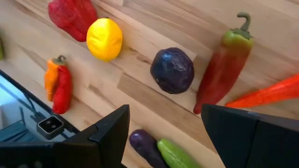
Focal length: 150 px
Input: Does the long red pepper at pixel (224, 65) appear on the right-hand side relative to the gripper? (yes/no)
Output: yes
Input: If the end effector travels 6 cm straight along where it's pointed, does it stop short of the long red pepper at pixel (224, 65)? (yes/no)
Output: yes
